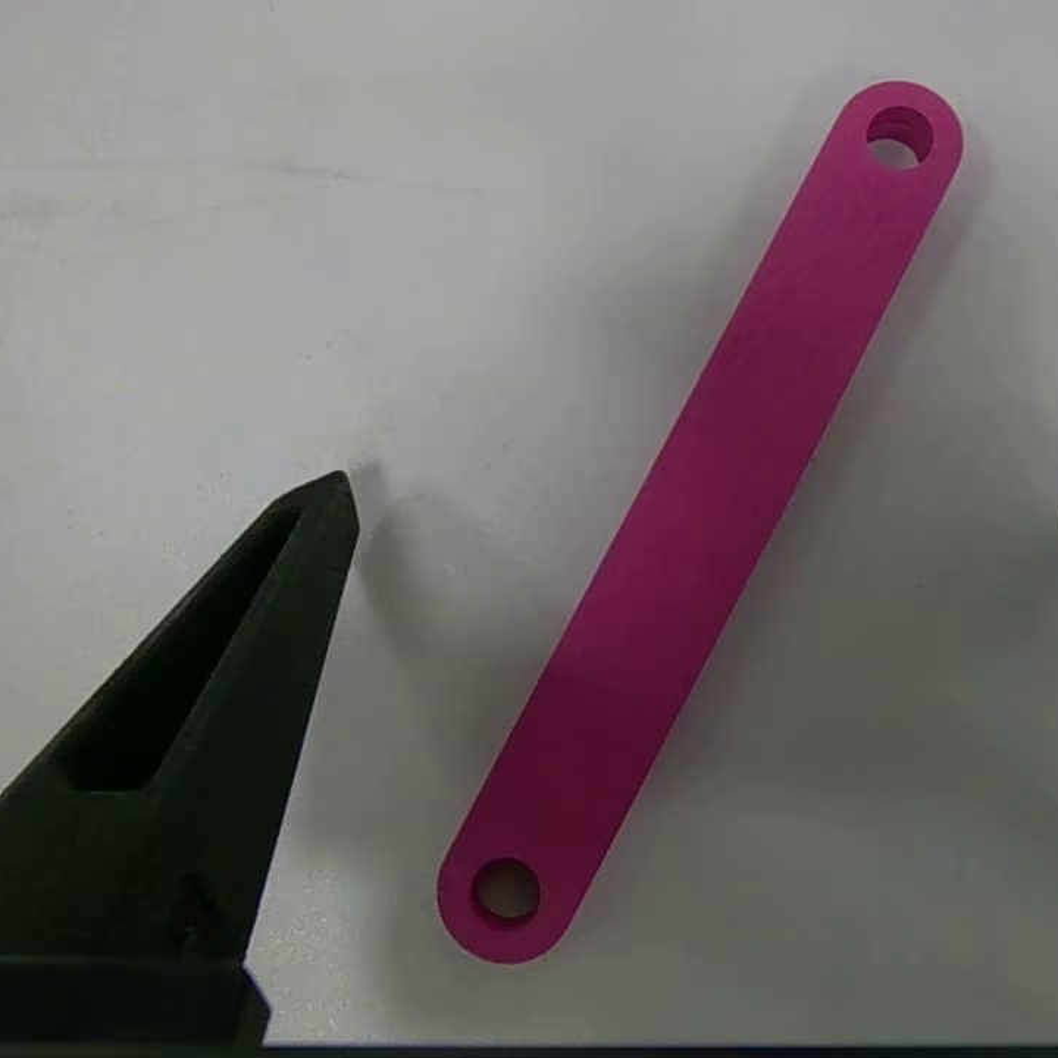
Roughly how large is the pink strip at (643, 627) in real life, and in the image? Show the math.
Physical size ≈ 12.8 cm
Opposite edges: (475, 952), (924, 88)
Apparent size = √((924 − 475)² + (952 − 88)²) = 974 px
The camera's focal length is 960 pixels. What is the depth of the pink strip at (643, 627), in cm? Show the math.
Depth = focal length × physical size ÷ apparent size = 960 × 12.8 ÷ 974 = 12.6 cm
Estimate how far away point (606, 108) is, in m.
0.139
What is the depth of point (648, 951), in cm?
12.4
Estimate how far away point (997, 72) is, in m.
0.138
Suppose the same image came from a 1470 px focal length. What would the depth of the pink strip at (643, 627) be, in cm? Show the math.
Depth = focal length × physical size ÷ apparent size = 1470 × 12.8 ÷ 974 = 19.3 cm
